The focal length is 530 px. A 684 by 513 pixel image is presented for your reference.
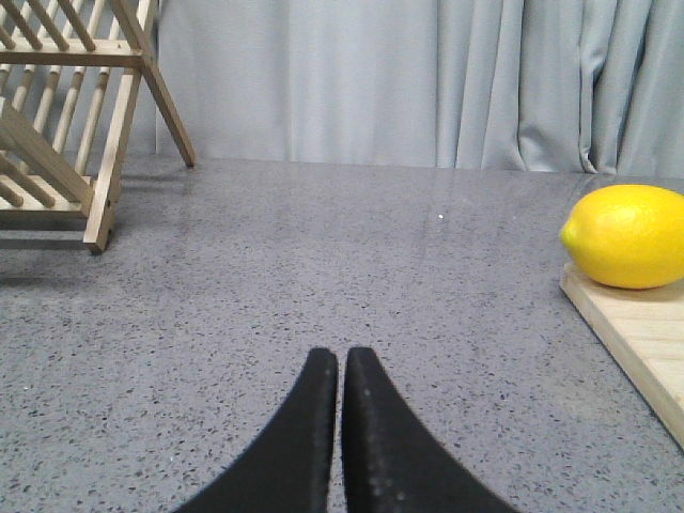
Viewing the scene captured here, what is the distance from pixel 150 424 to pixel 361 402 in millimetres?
186

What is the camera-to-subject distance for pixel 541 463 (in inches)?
8.86

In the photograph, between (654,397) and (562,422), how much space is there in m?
0.046

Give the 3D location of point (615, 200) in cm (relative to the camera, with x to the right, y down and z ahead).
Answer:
(16.2, -2.0, 31.6)

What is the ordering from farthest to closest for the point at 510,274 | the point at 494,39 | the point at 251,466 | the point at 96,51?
the point at 494,39 → the point at 96,51 → the point at 510,274 → the point at 251,466

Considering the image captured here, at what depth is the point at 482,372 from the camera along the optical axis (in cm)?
28.3

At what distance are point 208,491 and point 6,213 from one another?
0.423m

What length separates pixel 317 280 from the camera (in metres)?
0.381

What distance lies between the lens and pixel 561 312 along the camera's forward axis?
0.345 meters

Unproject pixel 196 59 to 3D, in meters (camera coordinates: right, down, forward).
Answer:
(-0.181, -0.217, 0.656)

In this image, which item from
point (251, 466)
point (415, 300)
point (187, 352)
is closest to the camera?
point (251, 466)

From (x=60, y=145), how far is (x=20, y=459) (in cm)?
30.9

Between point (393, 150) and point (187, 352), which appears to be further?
point (393, 150)

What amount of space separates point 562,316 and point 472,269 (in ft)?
0.263

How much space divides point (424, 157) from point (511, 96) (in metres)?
0.129

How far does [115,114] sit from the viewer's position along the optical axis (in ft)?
1.487

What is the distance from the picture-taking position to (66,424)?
23.9 centimetres

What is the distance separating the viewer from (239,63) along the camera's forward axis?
66.2 cm

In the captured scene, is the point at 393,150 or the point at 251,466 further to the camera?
the point at 393,150

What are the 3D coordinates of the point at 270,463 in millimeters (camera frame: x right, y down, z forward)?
(-9, 29, 68)

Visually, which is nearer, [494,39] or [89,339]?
[89,339]

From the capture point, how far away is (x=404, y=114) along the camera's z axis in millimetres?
679

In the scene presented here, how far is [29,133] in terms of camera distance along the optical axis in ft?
1.070
